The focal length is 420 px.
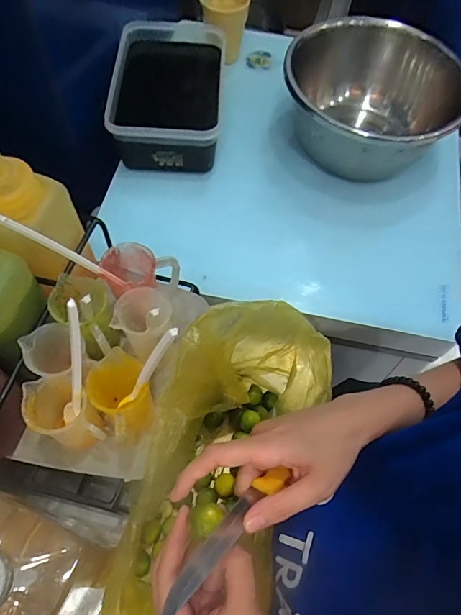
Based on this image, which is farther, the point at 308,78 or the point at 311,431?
the point at 308,78

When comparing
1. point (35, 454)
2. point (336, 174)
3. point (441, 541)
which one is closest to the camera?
point (441, 541)

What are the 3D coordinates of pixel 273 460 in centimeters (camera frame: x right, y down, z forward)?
(2.9, 10.2, 26.2)

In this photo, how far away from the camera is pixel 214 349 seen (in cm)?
44.0

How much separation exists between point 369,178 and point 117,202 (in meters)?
0.38

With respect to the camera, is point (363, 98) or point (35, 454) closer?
point (35, 454)

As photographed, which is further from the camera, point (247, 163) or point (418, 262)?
point (247, 163)

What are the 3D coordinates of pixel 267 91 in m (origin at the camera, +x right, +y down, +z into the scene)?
(0.066, -0.362, 0.821)

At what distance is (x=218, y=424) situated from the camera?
0.53 metres

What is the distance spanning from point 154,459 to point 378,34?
732 mm

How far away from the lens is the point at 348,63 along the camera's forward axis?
29.70 inches

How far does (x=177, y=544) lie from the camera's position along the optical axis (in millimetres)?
250

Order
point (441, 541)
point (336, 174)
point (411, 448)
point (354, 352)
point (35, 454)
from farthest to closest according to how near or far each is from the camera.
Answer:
point (336, 174) > point (354, 352) > point (35, 454) > point (411, 448) > point (441, 541)

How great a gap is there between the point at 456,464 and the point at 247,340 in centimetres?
29.5

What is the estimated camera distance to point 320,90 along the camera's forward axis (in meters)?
0.75

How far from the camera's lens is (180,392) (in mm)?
396

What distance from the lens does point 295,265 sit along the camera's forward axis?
63.1cm

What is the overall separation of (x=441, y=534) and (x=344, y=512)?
0.279 feet

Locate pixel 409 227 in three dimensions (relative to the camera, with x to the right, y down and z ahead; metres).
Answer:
(0.271, -0.111, 0.666)

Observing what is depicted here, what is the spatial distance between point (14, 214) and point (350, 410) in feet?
1.08

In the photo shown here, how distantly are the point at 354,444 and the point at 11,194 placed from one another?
0.35 m

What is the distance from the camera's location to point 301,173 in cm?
71.2

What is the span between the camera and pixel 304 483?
0.26 meters
